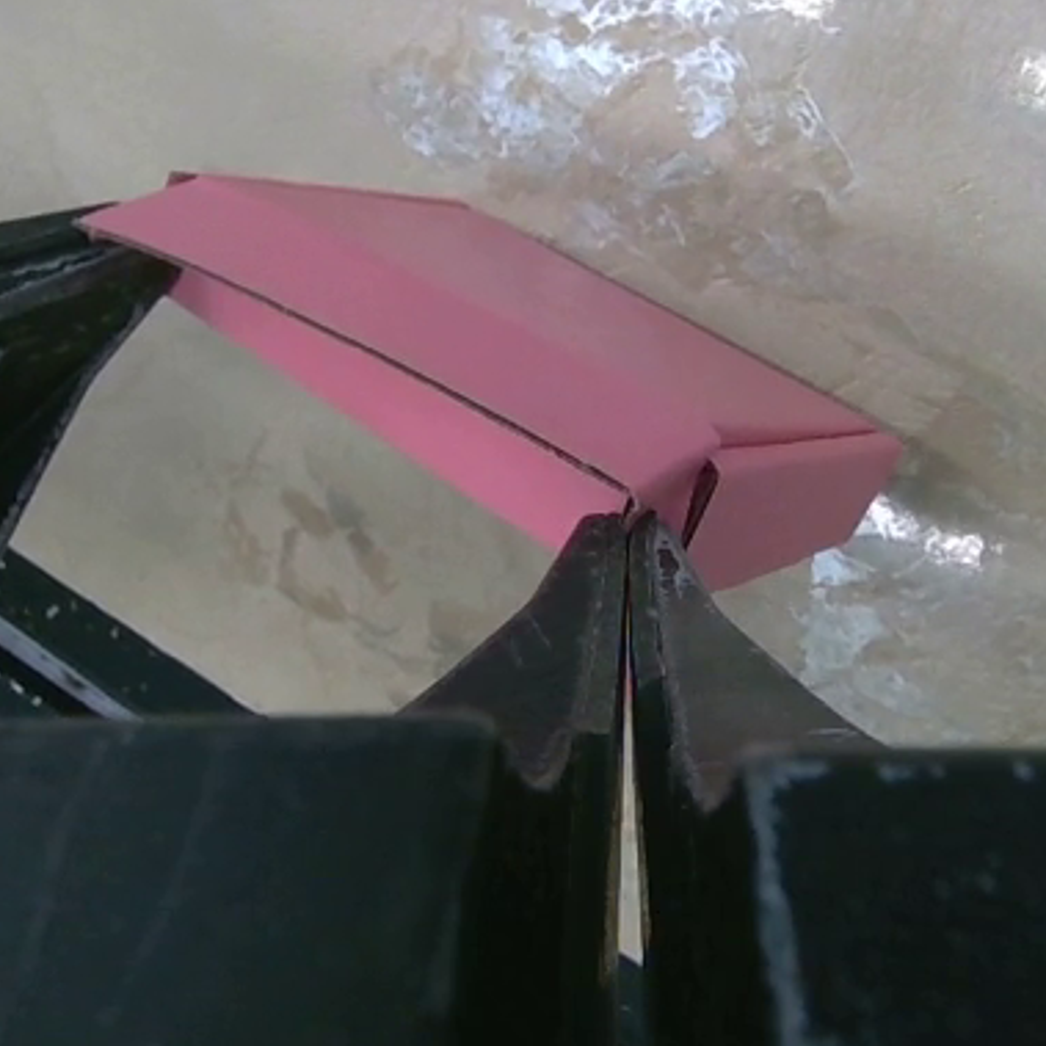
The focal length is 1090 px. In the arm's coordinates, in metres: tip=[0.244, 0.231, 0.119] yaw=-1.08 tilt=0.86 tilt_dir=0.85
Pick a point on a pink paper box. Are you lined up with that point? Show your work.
Pink paper box: at (564, 398)
Where the gripper would land if it went straight down: (813, 450)
Gap right in the image ≈ -0.011 m
Gap up in the image ≈ 0.018 m
Image right, in the arm's axes = (cos(yaw), sin(yaw)) = (cos(-1.08), sin(-1.08)) = (0.471, -0.882)
Image up, in the arm's axes = (-sin(yaw), cos(yaw)) = (0.882, 0.471)
Move = gap right × image right + gap up × image up = -0.011 × (0.471, -0.882) + 0.018 × (0.882, 0.471) = (0.011, 0.018) m
Goal = tip + move = (0.244, 0.231) + (0.011, 0.018) = (0.255, 0.249) m
Distance to move = √(0.011² + 0.018²) = 0.021 m
Lined up (within 0.02 m)? 0.021 ≥ 0.02, so no
